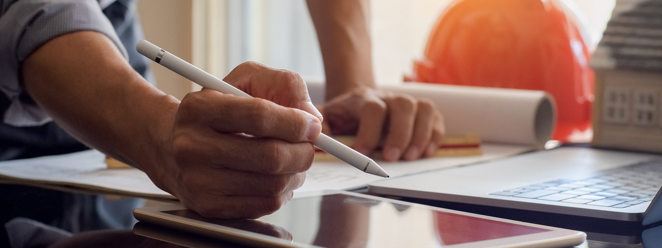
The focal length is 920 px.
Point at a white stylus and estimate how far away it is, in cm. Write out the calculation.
Pixel: (229, 89)
Endpoints: (138, 43), (388, 176)
Apparent size = √((388 - 138)² + (176 - 43)²) = 283 px
True size ≈ 17.5 cm
Depth = focal length × true size / apparent size = 920 × 17.5 / 283 = 56.9 cm
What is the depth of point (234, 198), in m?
0.573
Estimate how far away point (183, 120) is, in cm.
57.0
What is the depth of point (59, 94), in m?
0.724
